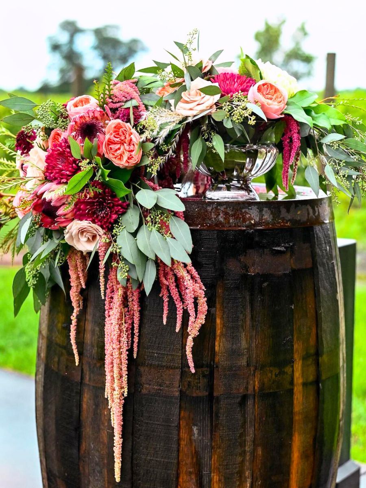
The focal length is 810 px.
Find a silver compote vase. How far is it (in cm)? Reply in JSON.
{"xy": [237, 170], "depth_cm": 165.6}
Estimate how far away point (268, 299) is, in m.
1.558
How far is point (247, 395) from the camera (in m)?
1.550
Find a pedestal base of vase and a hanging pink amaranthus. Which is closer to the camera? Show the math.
Pedestal base of vase: at (232, 192), depth ≈ 167.7 cm
Hanging pink amaranthus: at (119, 349), depth ≈ 150.6 cm
Comparison: 150.6 < 167.7
Answer: hanging pink amaranthus
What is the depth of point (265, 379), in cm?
155.9
